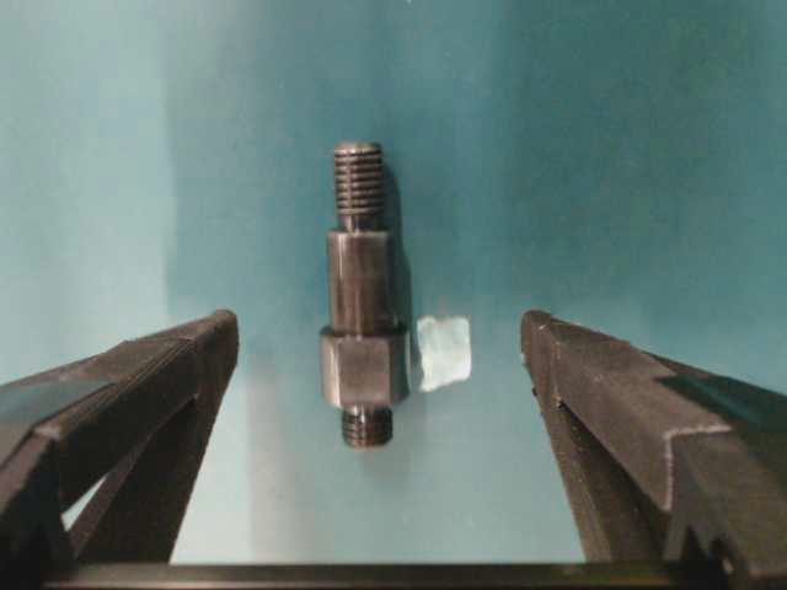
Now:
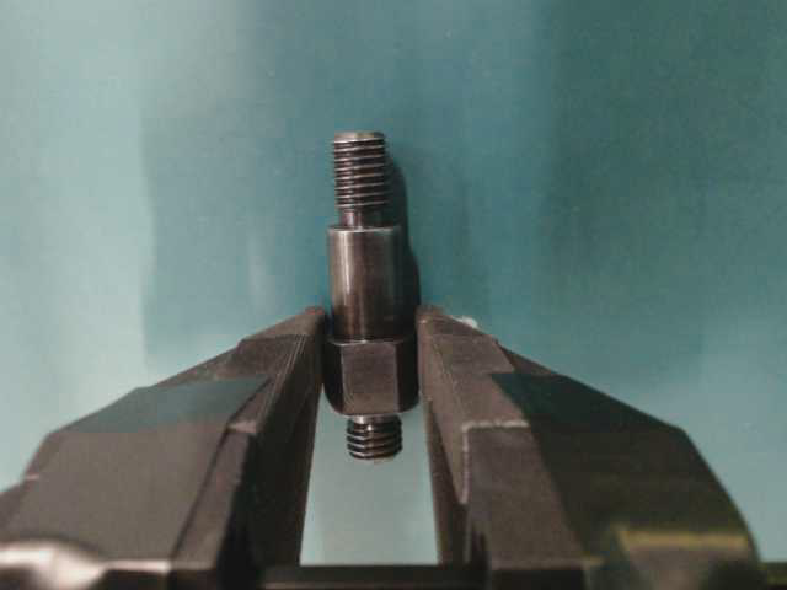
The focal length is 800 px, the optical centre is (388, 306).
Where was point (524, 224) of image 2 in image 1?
[511, 228]
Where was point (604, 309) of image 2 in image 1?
[585, 308]
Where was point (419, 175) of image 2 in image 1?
[413, 181]
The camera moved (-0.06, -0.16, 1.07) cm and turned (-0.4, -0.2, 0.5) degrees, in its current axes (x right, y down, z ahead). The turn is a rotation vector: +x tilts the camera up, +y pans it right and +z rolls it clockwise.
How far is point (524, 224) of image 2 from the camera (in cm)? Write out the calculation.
Match in image 1: (511, 228)
Lens distortion: small
With the camera's turn undone = (511, 228) rotated by (0.4, 0.2, -0.5) degrees = (513, 221)
Parallax in x = 513 - 524 = -11 px
Pixels from centre = 513 - 388 = 125 px
Depth = (focal length * move right - pixels from centre * move ahead) / parallax = (800 * (-0.06) - 125 * 1.07) / (-11) = (-48 - 133.75) / (-11) = -181.75 / (-11) = 16.5 cm
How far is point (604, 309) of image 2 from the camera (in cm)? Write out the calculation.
Match in image 1: (585, 308)
Lens distortion: small
With the camera's turn undone = (585, 308) rotated by (0.4, 0.2, -0.5) degrees = (588, 301)
Parallax in x = 588 - 604 = -16 px
Pixels from centre = 588 - 388 = 200 px
Depth = (focal length * move right - pixels from centre * move ahead) / parallax = (800 * (-0.06) - 200 * 1.07) / (-16) = (-48 - 214) / (-16) = -262 / (-16) = 16.4 cm
